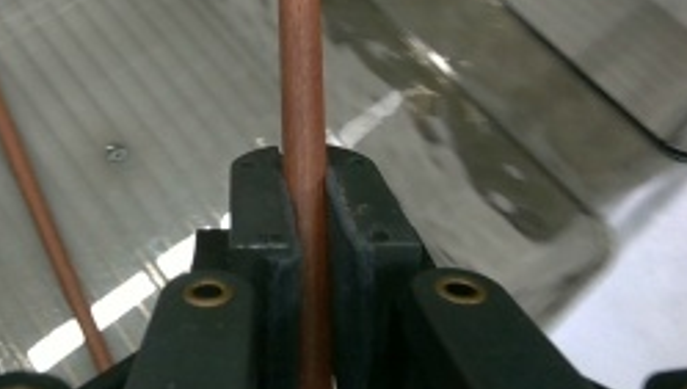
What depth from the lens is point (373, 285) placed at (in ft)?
0.257

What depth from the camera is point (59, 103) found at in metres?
0.221

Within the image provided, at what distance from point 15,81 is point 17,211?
0.185 ft

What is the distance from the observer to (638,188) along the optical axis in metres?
0.272

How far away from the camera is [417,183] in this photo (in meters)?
0.246

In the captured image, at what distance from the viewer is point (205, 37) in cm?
24.8

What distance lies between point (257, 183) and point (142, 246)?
129mm

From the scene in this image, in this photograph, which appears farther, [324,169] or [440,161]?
[440,161]

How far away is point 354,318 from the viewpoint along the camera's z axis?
0.268 feet

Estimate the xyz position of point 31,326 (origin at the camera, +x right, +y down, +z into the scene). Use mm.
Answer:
(-104, 45, 189)

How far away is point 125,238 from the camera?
20.8 centimetres

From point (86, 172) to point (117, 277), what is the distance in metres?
0.043

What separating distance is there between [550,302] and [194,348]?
0.668 feet

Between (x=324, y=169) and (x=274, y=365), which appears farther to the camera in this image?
(x=324, y=169)

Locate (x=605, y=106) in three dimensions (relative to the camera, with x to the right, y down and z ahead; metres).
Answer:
(0.075, -0.026, 0.186)

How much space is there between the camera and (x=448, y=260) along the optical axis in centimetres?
23.7

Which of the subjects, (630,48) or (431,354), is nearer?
(431,354)
